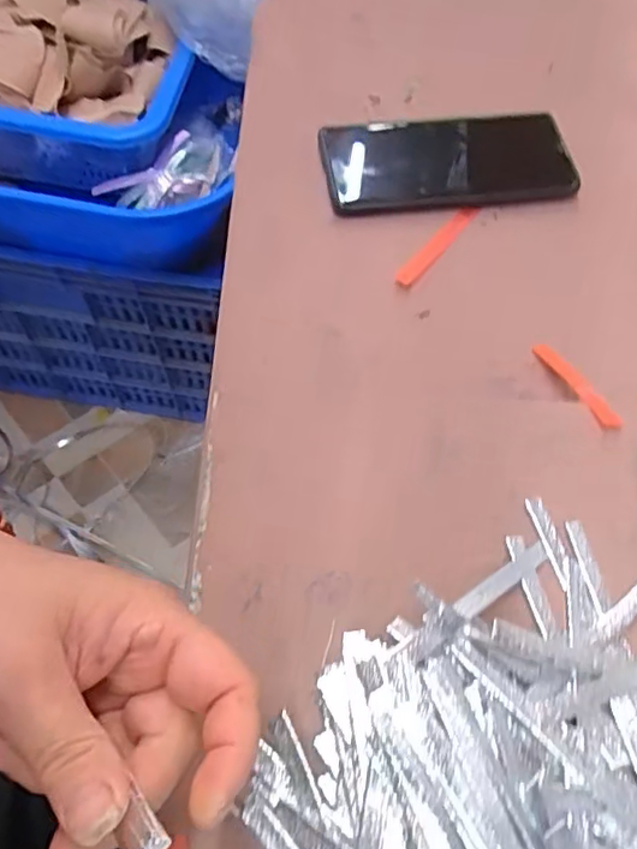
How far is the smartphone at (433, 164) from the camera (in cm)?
44.6
